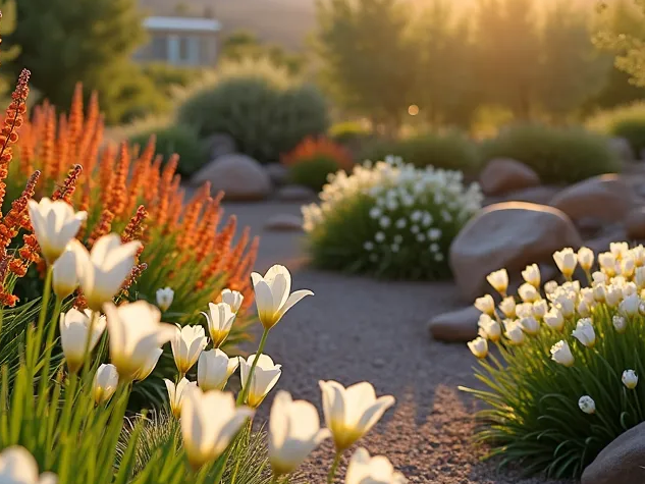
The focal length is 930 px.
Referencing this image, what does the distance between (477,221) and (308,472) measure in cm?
483

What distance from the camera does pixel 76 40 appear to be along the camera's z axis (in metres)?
25.9

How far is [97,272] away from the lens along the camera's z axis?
1906mm

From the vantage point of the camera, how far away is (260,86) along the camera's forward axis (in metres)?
21.3

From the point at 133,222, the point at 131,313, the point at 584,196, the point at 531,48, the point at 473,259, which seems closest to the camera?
the point at 131,313

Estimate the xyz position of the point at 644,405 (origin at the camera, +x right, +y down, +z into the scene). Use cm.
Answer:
(153, 77, 441)

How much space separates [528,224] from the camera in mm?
8565

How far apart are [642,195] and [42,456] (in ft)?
43.1

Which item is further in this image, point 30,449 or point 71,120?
point 71,120

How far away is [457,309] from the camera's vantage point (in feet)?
28.0

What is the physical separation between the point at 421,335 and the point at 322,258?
9.48 feet

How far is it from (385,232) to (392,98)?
16.3 metres

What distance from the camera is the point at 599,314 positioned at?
15.1 feet

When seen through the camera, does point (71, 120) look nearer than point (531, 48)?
Yes

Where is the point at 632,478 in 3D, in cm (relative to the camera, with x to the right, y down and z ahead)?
(134, 102, 404)

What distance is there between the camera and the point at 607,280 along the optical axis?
192 inches

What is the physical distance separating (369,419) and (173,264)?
12.4ft

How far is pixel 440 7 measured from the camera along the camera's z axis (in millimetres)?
26808

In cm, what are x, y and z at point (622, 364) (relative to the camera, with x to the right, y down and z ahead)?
(142, 58, 439)

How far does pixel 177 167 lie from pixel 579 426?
14.6 meters

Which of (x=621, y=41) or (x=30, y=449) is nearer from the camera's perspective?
(x=30, y=449)

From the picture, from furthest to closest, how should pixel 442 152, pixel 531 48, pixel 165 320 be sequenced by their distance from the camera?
pixel 531 48, pixel 442 152, pixel 165 320

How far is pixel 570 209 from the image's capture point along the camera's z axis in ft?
36.7
